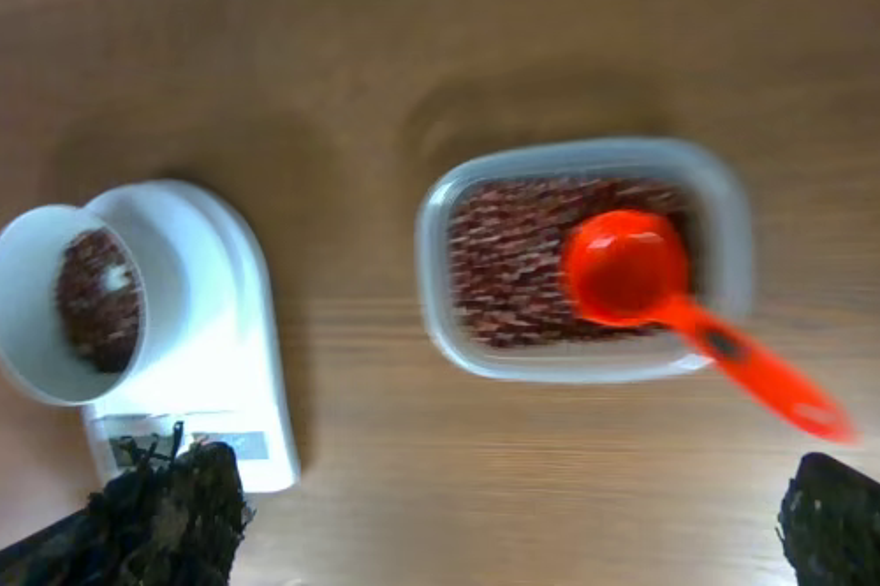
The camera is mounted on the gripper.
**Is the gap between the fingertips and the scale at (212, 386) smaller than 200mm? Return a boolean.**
False

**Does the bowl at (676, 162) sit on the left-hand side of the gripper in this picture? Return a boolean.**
False

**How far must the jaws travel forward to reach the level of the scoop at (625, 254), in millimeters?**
207mm.

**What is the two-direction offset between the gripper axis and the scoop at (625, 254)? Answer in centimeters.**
Right 5.4cm, down 4.8cm.

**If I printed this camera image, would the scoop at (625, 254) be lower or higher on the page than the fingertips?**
Higher.

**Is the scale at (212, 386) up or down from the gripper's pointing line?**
Down.

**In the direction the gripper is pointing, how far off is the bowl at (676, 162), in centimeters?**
19.9cm.

